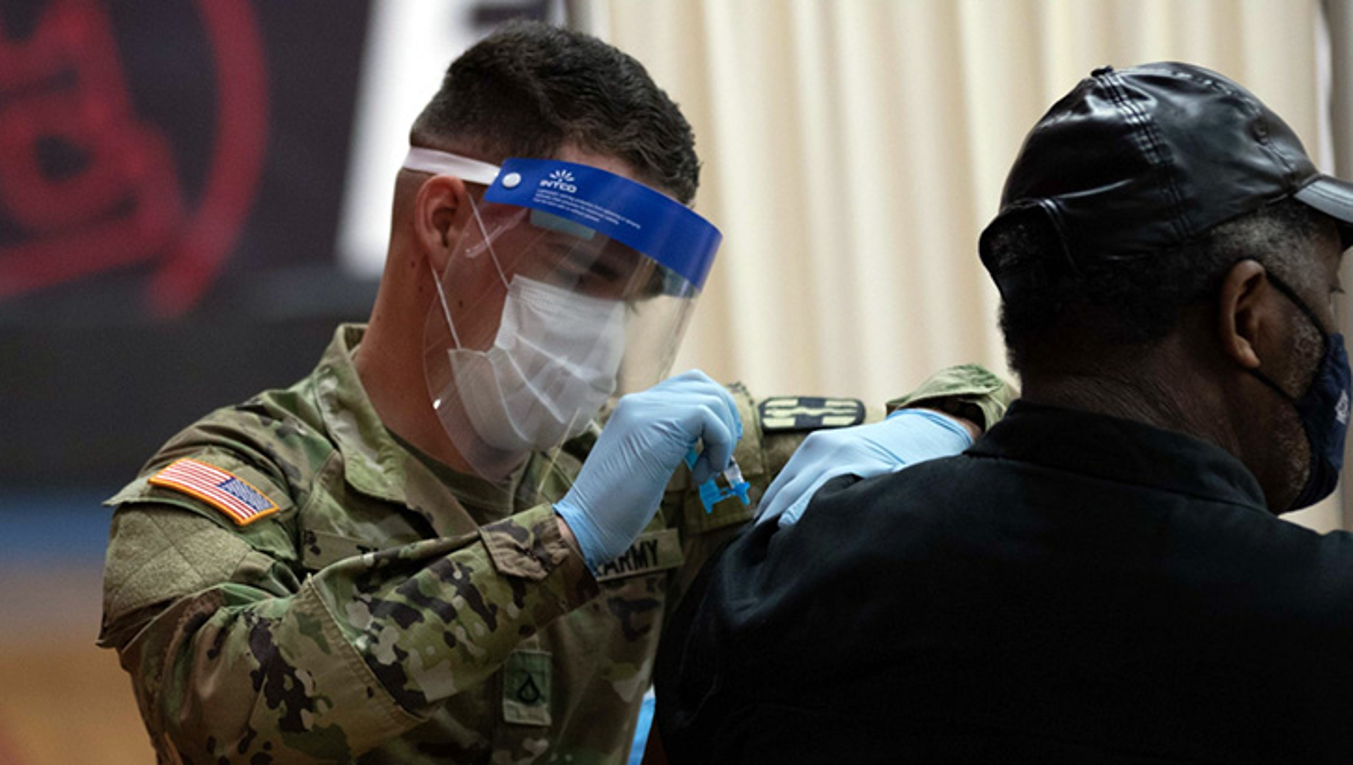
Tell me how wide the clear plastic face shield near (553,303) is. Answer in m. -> 0.24 m
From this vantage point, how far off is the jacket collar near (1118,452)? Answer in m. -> 1.14 m
